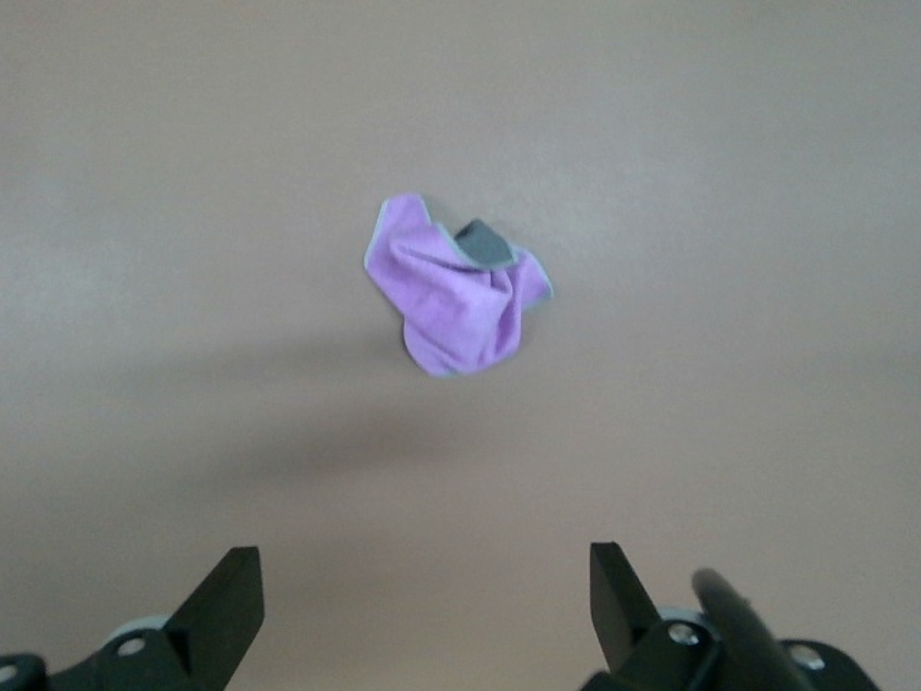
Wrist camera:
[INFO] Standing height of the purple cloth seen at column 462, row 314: 0.06 metres
